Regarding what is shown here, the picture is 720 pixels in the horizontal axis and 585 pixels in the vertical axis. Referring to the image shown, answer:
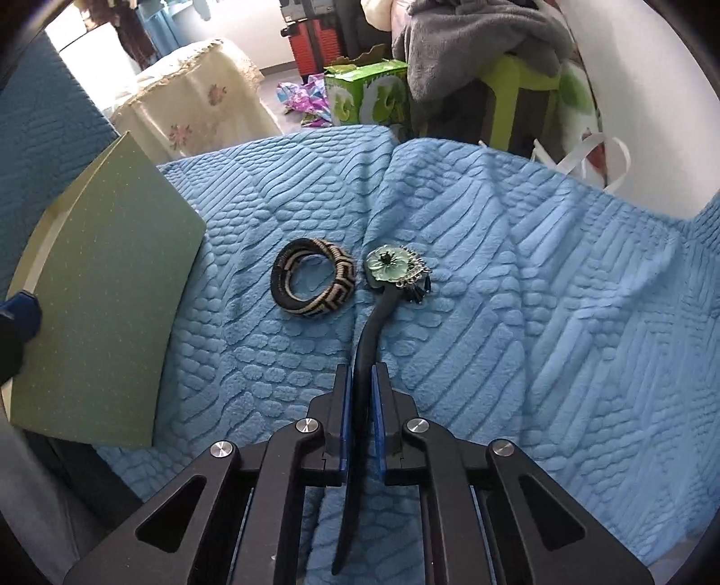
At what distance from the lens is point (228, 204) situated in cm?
21.0

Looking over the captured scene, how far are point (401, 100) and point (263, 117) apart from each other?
348 mm

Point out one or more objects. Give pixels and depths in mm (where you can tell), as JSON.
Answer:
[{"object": "green flower pendant", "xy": [390, 267], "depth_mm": 144}, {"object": "black-and-cream patterned bangle", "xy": [314, 281]}, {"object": "black cord necklace", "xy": [369, 342]}]

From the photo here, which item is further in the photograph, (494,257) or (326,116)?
(326,116)

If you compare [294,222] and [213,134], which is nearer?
[294,222]

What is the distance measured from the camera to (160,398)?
5.61 inches

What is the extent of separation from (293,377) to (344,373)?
3.9cm

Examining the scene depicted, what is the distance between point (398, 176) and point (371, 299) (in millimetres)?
97

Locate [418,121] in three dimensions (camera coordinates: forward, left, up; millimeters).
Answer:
(549, -146, 429)

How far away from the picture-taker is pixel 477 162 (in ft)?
0.58

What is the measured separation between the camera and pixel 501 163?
181 mm

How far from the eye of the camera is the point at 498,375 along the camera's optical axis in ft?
0.40

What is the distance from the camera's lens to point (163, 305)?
0.15 metres

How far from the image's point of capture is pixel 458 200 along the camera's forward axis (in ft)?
0.55

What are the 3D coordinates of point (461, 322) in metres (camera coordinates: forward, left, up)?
(0.135, -0.053, -0.012)

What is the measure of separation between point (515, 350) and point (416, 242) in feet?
0.27

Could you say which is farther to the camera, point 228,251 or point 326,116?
point 326,116

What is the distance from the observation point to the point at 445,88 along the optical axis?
367 millimetres
